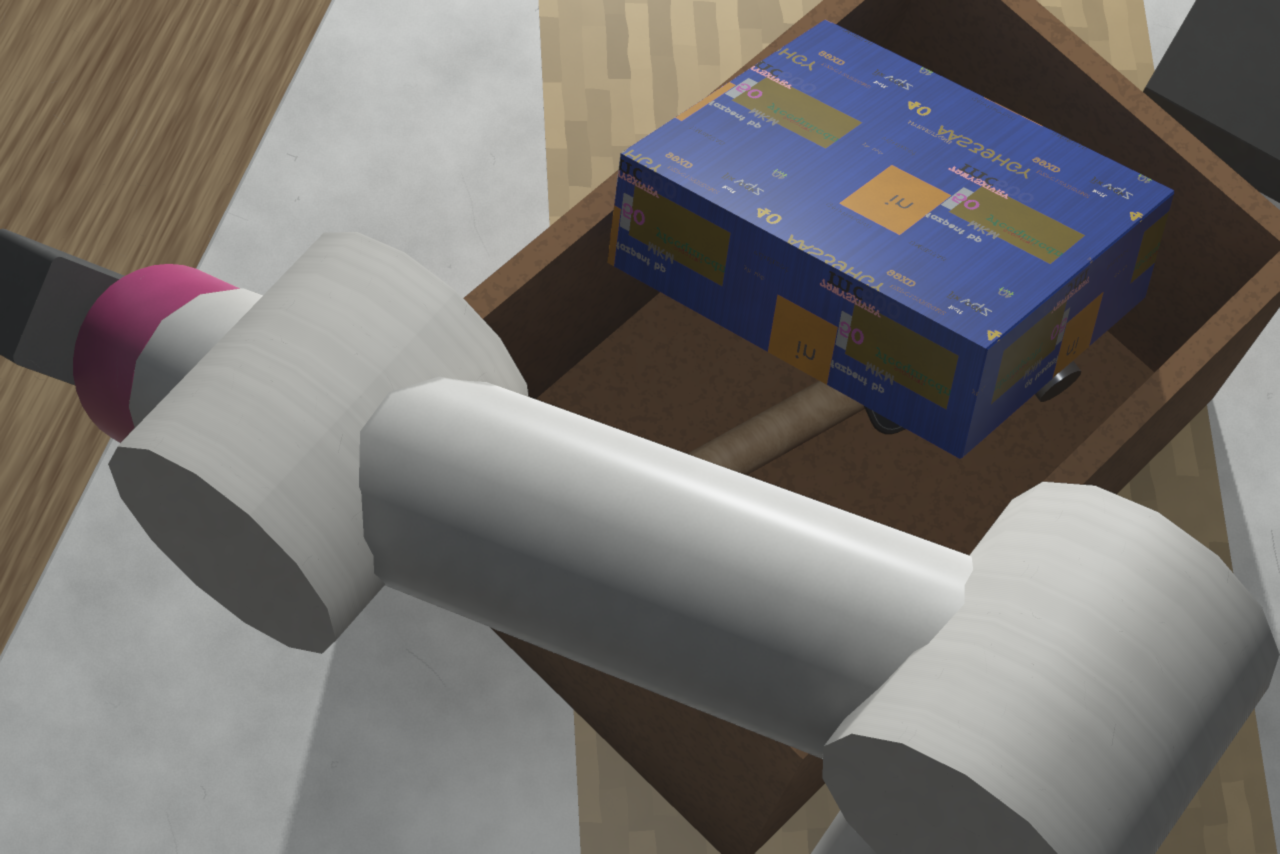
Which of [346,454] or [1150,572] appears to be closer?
[1150,572]

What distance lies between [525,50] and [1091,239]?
41.3cm

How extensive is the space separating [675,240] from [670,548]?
484mm

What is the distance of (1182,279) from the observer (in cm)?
144.6

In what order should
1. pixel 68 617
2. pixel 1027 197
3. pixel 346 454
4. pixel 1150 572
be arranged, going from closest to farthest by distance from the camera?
pixel 1150 572 < pixel 346 454 < pixel 1027 197 < pixel 68 617

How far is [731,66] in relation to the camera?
157.0 cm

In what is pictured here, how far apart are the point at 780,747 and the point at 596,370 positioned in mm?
310

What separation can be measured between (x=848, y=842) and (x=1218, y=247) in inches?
23.32

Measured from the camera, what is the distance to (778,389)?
1.484 m

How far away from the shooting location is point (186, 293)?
37.29 inches

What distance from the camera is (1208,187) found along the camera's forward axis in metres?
1.381

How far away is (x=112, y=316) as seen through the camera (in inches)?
37.76

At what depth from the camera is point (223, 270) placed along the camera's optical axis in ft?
4.834

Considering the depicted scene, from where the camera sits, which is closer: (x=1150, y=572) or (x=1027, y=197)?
(x=1150, y=572)

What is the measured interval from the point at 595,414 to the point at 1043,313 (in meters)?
0.307

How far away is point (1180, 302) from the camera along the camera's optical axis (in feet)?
4.791

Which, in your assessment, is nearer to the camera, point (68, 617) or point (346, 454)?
point (346, 454)

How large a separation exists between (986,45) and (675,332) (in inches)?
8.70

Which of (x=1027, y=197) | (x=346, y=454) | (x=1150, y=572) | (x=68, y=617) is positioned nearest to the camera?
(x=1150, y=572)

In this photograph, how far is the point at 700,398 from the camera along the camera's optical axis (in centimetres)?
147.6

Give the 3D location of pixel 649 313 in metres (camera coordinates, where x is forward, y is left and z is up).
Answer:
(1.493, -0.005, 0.060)

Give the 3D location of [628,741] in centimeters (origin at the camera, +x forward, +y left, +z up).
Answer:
(136.7, 0.6, -15.3)

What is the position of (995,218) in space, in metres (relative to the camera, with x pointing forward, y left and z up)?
(1.271, -0.161, 0.094)
